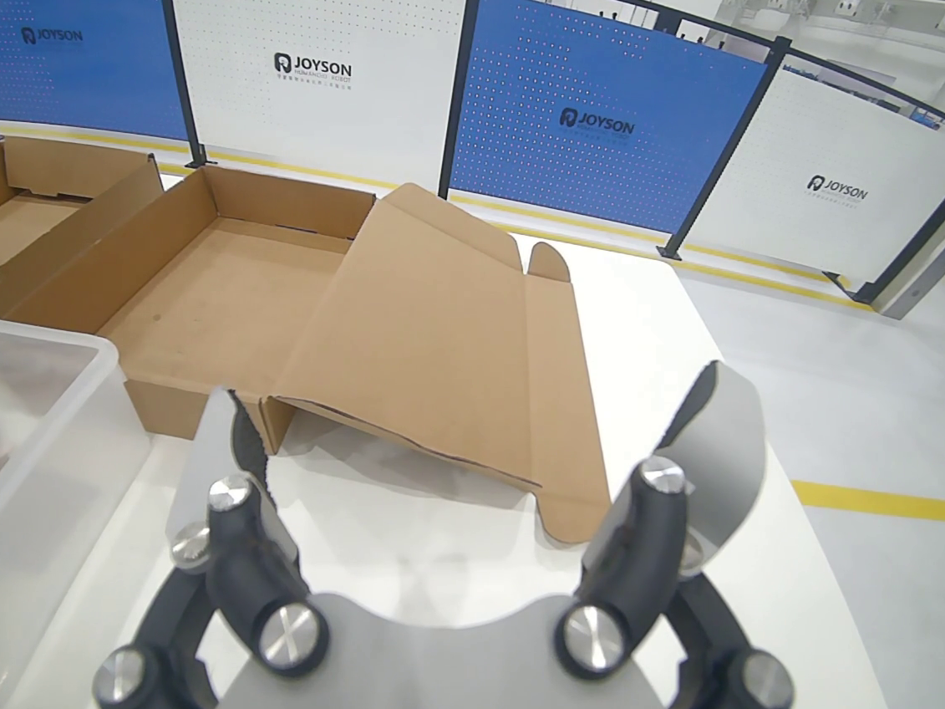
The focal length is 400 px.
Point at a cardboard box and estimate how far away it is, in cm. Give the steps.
Position in the image: (414, 330)
Edge pixels: (78, 253), (589, 390)
Span in pixels = √((589 − 78)² + (390 − 253)²) = 529 px
Real span ≈ 48.1 cm
Depth = focal length × real span ÷ span in pixels = 400 × 48.1 ÷ 529 = 36.4 cm
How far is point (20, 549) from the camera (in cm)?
17.7
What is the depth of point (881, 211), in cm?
214.6
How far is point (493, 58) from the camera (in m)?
1.90
